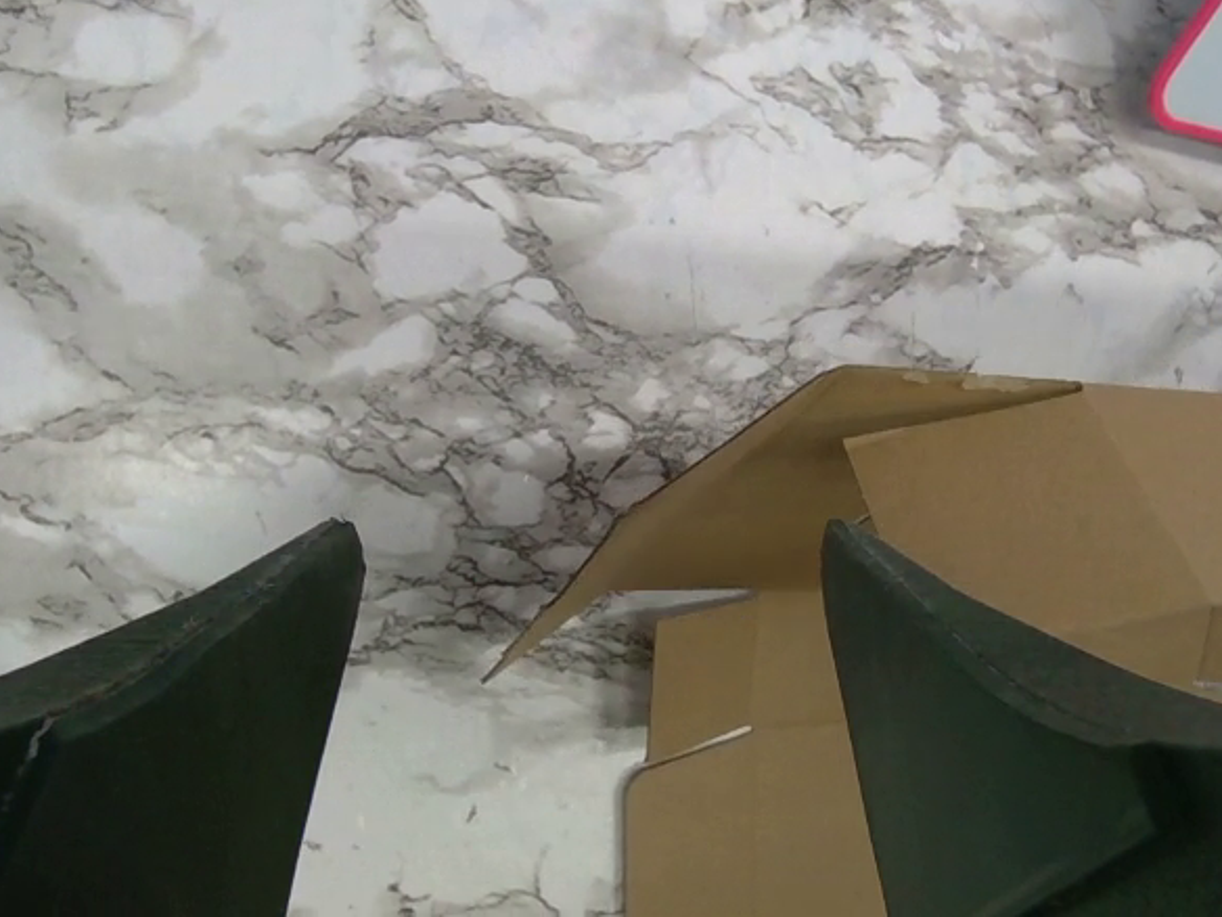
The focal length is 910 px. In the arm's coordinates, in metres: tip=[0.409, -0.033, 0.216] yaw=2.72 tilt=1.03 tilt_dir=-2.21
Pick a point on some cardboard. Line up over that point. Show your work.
Cardboard: pixel (1168, 520)
Going straight down, the gripper lands at: (424, 535)
Gap right in the picture ~ 0.132 m
Gap up in the picture ~ 0.003 m
Picture right, in the arm's axes = (cos(yaw), sin(yaw)) = (cos(2.72), sin(2.72)) = (-0.912, 0.409)
Picture up, in the arm's axes = (-sin(yaw), cos(yaw)) = (-0.409, -0.912)
Move = gap right * picture right + gap up * picture up = 0.132 * (-0.912, 0.409) + 0.003 * (-0.409, -0.912) = (-0.122, 0.051) m
New position = tip + move = (0.409, -0.033) + (-0.122, 0.051) = (0.287, 0.018) m
Distance to move = sqrt((-0.122)**2 + 0.051**2) = 0.132 m
Lined up before the move (within 0.02 m)? 0.132 >= 0.02, so no
